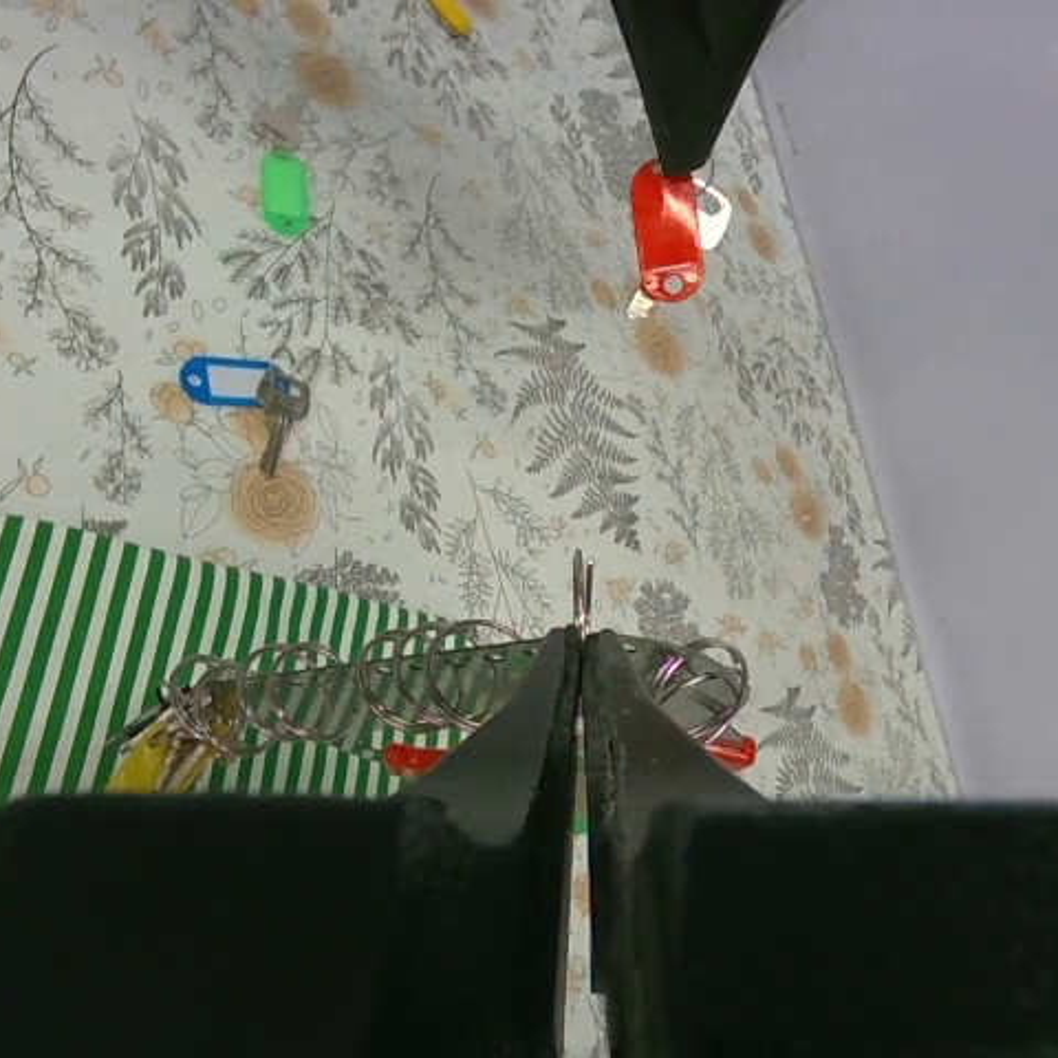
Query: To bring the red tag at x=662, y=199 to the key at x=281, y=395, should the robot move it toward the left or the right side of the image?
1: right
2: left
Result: 2
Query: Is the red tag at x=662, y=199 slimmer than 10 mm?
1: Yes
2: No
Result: 2
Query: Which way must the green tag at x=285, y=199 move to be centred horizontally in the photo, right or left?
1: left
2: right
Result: 2
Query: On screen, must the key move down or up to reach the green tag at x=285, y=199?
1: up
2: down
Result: 1
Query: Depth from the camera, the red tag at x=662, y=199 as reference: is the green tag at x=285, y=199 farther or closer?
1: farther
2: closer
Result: 1
